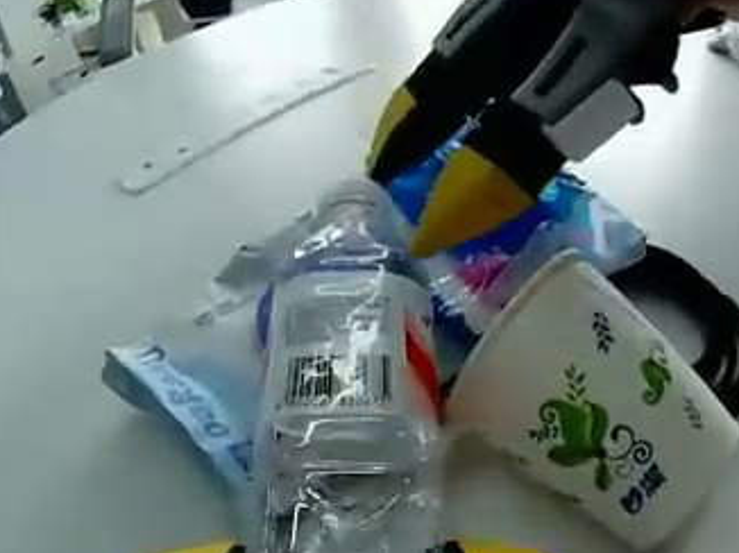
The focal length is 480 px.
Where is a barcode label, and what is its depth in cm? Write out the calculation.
Location: (336, 381)
Edge pixels: (286, 380), (391, 380)
Size in the image = 391 - 286 = 105 px
Physical size ≈ 2.7 cm
Depth = focal length · physical size / size in the image = 480 · 2.7 / 105 = 12.3 cm
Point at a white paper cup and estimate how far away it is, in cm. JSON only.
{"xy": [572, 386], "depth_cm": 12.0}
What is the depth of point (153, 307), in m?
0.256
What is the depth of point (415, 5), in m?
0.672
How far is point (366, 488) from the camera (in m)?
0.109
